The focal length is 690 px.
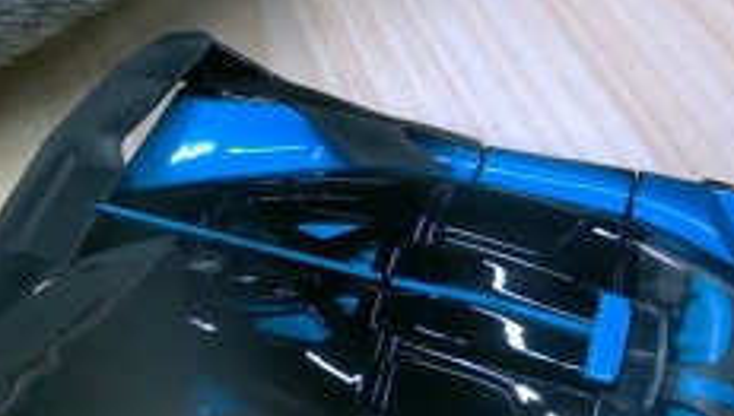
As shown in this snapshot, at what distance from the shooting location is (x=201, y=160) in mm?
115

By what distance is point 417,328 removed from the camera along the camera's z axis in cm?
8.8

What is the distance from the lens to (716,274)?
0.091m

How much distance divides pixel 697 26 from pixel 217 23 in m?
0.110

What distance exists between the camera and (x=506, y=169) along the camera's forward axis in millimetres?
106

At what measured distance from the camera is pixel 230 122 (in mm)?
116

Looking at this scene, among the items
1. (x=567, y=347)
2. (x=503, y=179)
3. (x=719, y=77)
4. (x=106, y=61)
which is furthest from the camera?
(x=106, y=61)

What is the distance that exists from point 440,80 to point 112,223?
0.073 m

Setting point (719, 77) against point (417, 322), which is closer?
point (417, 322)

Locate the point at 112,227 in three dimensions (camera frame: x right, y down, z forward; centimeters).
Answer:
(-3.8, 0.3, 11.0)

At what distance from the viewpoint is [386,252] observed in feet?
0.312

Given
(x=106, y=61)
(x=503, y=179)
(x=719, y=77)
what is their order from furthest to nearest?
(x=106, y=61) > (x=719, y=77) > (x=503, y=179)

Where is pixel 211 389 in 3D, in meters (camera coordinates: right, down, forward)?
(-0.019, 0.022, 0.088)

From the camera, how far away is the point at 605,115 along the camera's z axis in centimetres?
13.7

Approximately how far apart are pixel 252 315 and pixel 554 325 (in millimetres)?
41

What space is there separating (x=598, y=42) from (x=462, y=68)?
30mm

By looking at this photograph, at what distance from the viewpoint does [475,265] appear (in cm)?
9.0

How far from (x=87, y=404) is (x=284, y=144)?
0.177 feet

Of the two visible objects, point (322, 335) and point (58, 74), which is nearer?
point (322, 335)

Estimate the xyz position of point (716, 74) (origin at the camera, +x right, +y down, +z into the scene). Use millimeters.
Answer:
(73, -28, 136)

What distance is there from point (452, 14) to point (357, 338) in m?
0.093

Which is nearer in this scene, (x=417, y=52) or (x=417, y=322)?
(x=417, y=322)

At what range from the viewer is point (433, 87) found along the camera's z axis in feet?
0.488
